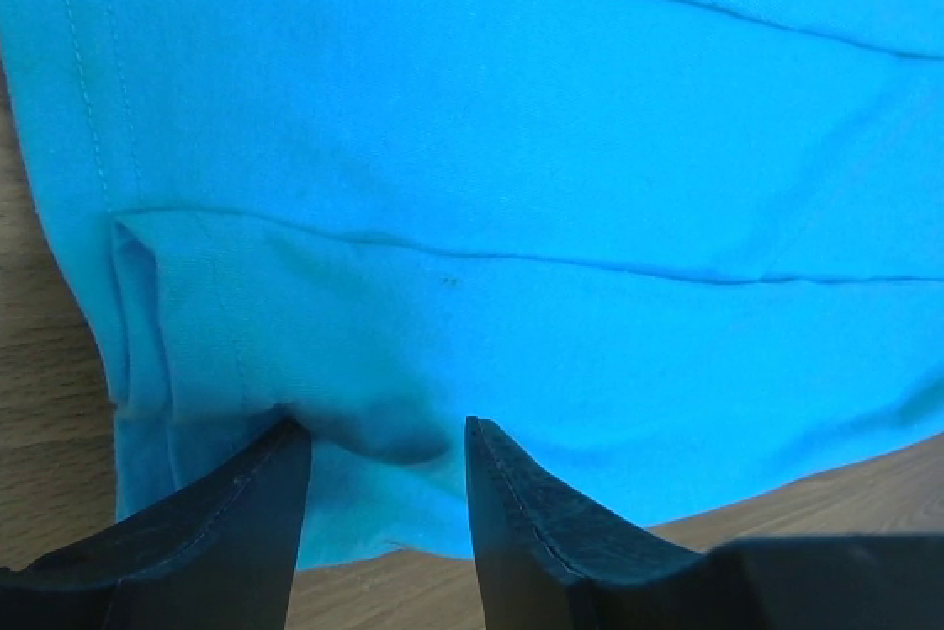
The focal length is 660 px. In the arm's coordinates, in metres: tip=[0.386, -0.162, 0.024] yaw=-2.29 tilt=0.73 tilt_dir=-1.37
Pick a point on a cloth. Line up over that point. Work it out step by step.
Cloth: at (604, 201)
Where the gripper would land: (371, 418)
Offset right in the picture ≈ 0.069 m
Offset up in the picture ≈ 0.046 m
Picture right, in the arm's axes = (cos(yaw), sin(yaw)) = (cos(-2.29), sin(-2.29)) = (-0.659, -0.752)
Picture up, in the arm's axes = (-sin(yaw), cos(yaw)) = (0.752, -0.659)
Move = offset right × picture right + offset up × picture up = 0.069 × (-0.659, -0.752) + 0.046 × (0.752, -0.659) = (-0.011, -0.082) m
Target = tip + move = (0.386, -0.162) + (-0.011, -0.082) = (0.375, -0.244) m
Length of the move = √((-0.011)² + (-0.082)²) = 0.083 m
Lined up already (within 0.02 m)? 0.083 ≥ 0.02, so no
